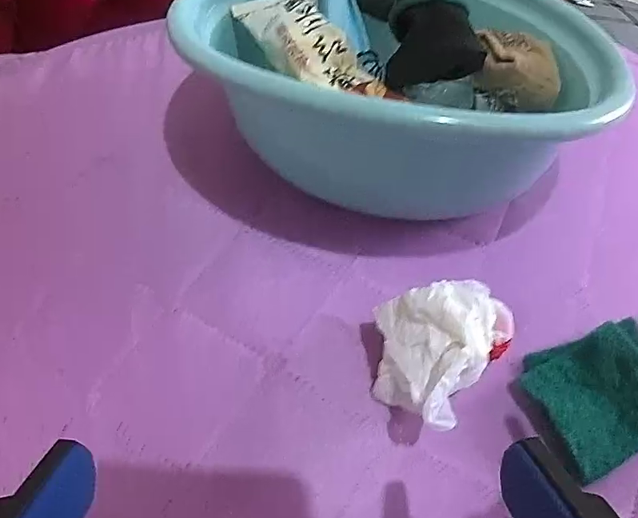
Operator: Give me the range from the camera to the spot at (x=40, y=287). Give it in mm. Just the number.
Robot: 226
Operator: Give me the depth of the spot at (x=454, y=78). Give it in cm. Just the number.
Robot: 28.6
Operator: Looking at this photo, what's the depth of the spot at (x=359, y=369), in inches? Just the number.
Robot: 8.3
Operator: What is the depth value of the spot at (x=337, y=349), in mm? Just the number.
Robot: 216
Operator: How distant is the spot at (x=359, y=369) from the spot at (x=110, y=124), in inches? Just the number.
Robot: 9.6
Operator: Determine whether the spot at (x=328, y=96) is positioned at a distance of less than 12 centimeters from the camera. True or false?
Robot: False.
